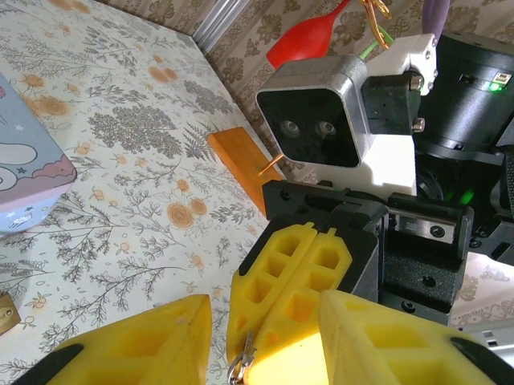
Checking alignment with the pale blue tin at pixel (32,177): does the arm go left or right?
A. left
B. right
A. left
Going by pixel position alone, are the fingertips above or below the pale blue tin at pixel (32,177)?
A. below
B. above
A. below
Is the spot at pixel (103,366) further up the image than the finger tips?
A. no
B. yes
A. no
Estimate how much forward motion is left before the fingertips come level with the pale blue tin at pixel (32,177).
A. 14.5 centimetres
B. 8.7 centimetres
A. 14.5 centimetres
